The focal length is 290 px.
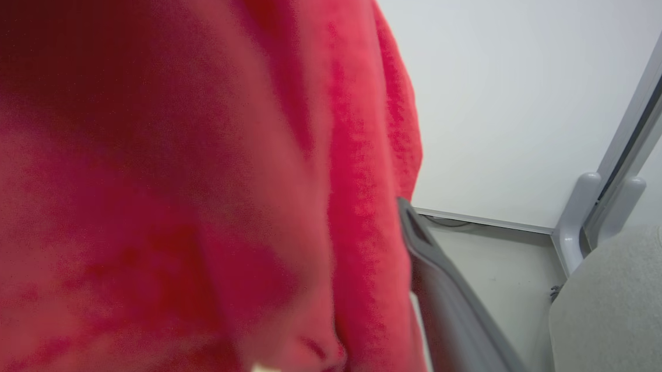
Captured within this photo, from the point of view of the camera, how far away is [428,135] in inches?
24.87

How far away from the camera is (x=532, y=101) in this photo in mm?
526

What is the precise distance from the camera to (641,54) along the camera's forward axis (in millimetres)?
429

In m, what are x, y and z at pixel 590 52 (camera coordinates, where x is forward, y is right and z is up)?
(0.454, 0.436, 0.225)

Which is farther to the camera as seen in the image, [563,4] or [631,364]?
[563,4]

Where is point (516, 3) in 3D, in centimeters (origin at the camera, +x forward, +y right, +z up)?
(45.6, 30.6, 30.3)

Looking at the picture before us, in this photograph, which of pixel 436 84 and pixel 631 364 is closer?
pixel 631 364

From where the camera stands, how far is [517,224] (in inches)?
26.91

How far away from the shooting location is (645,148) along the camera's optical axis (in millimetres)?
498

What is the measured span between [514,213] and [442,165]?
0.214 meters

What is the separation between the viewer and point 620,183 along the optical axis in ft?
1.797

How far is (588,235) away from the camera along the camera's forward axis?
0.624 m

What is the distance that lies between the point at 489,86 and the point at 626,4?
0.727 ft

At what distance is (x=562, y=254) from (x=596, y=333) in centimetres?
36.1

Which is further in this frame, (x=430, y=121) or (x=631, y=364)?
(x=430, y=121)

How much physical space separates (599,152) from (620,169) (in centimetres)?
6.0

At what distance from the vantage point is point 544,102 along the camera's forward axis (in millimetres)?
519
